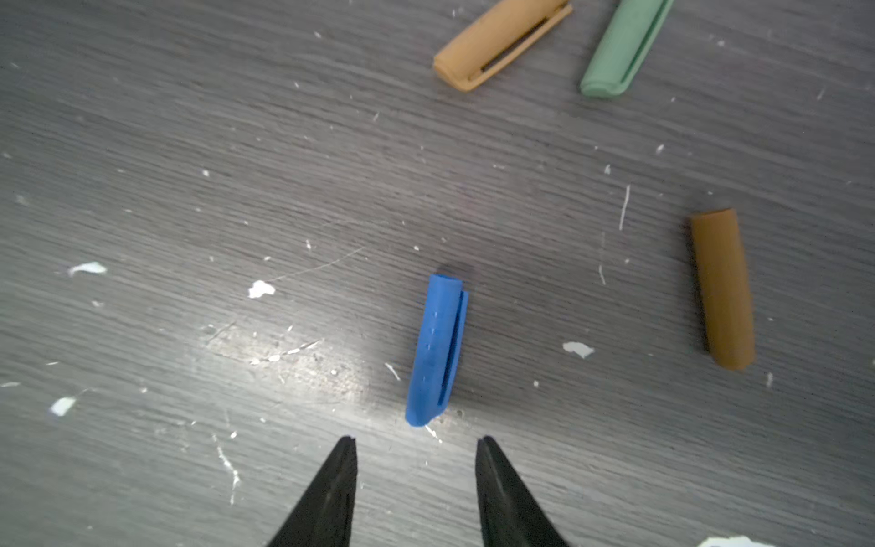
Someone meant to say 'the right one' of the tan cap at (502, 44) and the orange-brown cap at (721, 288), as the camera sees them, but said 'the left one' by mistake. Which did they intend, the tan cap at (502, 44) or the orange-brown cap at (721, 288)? the orange-brown cap
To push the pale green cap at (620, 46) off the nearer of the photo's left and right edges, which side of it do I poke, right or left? left
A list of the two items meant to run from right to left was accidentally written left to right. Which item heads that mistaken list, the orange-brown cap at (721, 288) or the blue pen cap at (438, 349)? the blue pen cap
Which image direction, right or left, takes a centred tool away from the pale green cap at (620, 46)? left
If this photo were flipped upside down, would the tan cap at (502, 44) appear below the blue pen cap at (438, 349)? yes
